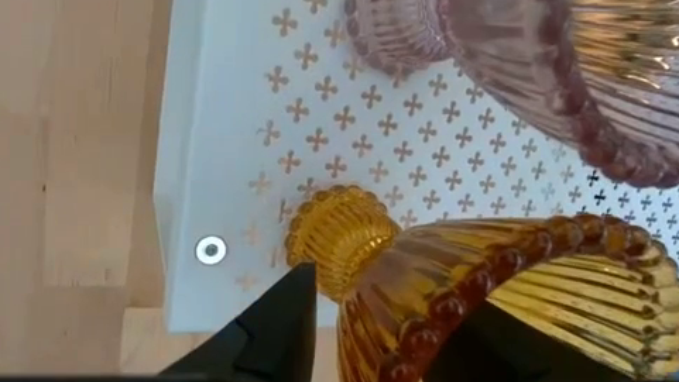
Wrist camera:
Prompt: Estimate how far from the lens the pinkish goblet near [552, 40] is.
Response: 6.0 centimeters.

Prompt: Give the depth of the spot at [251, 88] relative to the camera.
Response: 13.1 centimeters.

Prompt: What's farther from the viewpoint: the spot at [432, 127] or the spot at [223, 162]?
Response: The spot at [432, 127].

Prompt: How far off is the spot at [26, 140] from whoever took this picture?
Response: 23.7 centimeters.

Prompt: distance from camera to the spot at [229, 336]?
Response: 6.7 centimeters.

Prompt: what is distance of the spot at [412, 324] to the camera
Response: 6.9 centimeters.

